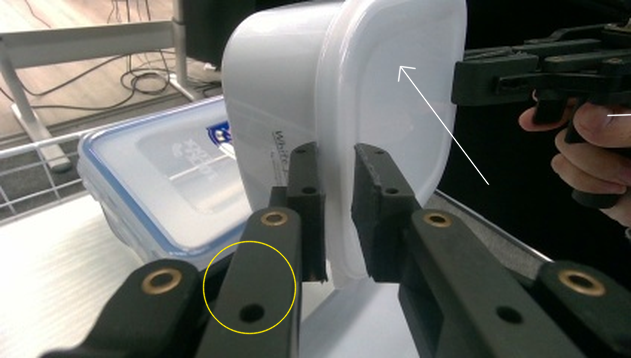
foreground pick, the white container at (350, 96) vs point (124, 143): The white container at (350, 96).
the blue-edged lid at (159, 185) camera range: 185 millimeters.
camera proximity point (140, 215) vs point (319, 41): Point (319, 41).
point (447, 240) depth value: 70 millimeters.
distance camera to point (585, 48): 185 millimeters.
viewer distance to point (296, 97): 133 millimeters.
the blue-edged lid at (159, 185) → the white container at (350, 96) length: 126 millimeters.
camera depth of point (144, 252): 166 millimeters.
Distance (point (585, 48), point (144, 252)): 269 millimeters.
